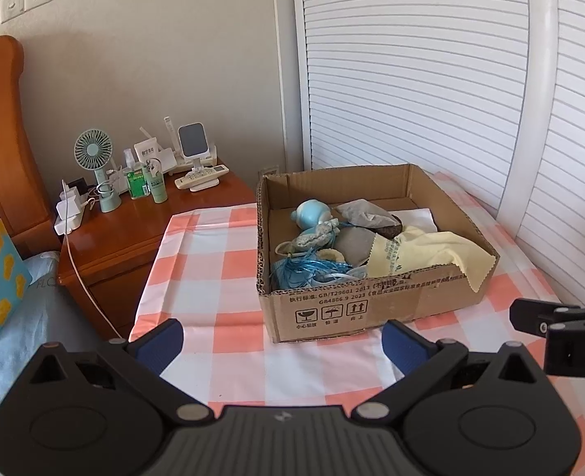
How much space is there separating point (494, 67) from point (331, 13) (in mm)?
491

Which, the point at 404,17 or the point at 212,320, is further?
the point at 404,17

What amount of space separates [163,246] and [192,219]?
7.2 centimetres

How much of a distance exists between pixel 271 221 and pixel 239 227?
53 mm

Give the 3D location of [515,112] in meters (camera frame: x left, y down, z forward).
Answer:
(-0.377, -0.214, 0.384)

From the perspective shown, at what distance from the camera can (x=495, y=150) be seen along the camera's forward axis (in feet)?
1.490

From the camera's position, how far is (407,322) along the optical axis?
309 millimetres

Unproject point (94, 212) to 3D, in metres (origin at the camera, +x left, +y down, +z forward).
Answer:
(0.507, -0.070, 0.668)

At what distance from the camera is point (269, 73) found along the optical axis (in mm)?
902

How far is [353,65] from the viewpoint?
2.296 feet

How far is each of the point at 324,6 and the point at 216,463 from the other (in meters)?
0.946

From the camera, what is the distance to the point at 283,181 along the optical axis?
457mm

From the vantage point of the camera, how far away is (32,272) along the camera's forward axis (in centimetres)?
51.9

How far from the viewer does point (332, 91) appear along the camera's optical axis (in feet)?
2.686

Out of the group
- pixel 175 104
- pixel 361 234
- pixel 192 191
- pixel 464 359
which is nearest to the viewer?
pixel 464 359

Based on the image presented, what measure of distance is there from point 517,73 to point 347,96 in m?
0.494

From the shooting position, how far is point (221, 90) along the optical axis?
0.860 metres

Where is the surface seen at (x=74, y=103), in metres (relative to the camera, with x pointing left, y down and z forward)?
(0.611, -0.388, 0.642)

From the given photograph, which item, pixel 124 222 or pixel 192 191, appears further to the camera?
pixel 192 191

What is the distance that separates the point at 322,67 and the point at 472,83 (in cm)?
49.7

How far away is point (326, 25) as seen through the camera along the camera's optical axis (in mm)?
709

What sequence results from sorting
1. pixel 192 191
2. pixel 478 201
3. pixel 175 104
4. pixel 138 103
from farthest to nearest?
pixel 175 104, pixel 138 103, pixel 192 191, pixel 478 201

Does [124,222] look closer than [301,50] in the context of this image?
Yes
